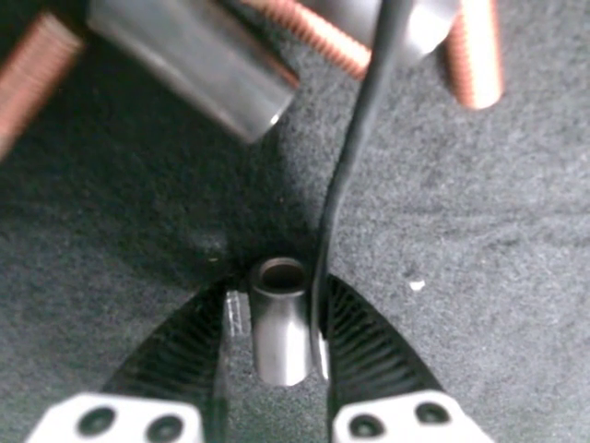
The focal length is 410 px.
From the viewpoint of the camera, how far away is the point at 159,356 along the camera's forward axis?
3.54 inches

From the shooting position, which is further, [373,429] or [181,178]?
[181,178]

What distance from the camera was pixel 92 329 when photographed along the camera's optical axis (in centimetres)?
15.8

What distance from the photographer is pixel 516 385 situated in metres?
0.19

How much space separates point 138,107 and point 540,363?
188 mm

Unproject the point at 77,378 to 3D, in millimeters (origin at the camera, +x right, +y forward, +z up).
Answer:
(-95, 172, -65)

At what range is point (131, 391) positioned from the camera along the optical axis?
8.1cm

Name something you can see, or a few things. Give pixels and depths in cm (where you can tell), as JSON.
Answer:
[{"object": "grey sleeve", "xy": [278, 318], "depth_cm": 11.5}, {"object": "black cable", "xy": [359, 138]}]

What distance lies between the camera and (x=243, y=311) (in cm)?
12.9

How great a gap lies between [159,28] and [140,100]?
31 millimetres

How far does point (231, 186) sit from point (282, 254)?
29 millimetres

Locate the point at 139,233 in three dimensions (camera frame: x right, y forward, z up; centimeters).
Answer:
(-5.5, 13.6, -0.4)

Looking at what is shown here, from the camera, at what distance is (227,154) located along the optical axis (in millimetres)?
124

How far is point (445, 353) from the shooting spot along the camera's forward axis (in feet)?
0.58

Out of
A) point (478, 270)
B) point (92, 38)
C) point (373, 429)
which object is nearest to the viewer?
point (373, 429)

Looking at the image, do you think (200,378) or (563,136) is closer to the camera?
(200,378)

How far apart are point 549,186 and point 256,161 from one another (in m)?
0.10

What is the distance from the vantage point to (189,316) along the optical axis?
0.343ft
